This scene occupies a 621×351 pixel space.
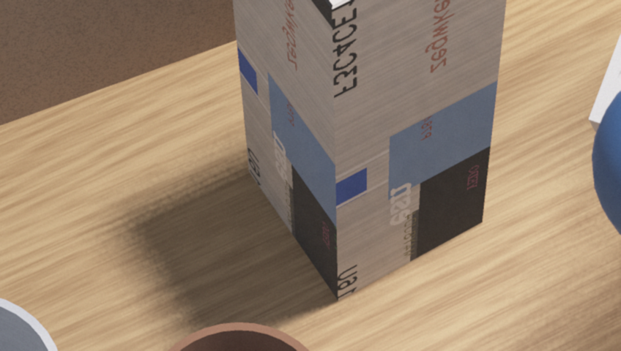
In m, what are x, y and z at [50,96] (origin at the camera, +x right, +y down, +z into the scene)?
(-0.111, -0.034, 0.819)

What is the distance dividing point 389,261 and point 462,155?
62 millimetres

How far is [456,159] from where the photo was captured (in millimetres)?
733

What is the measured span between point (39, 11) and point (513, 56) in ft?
0.681

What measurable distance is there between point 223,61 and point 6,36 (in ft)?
0.345

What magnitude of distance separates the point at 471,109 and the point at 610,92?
0.306 meters

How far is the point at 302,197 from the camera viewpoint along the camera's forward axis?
29.40 inches

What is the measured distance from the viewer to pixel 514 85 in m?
0.826

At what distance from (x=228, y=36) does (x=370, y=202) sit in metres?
0.148

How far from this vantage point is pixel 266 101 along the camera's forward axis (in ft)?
2.382

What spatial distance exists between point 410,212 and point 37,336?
158 mm

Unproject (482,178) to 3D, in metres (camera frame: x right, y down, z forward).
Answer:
(0.068, 0.001, 0.758)

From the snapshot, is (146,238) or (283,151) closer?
(283,151)

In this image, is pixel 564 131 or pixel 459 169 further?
pixel 564 131

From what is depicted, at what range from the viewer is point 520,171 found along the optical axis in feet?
2.635

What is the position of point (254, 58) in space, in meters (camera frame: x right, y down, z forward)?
(-0.021, -0.043, 0.713)

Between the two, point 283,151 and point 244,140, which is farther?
point 244,140

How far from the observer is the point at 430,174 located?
0.730 meters

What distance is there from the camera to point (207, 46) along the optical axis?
83.6 centimetres

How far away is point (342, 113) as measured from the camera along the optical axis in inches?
25.89

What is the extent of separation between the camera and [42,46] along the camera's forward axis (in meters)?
0.788
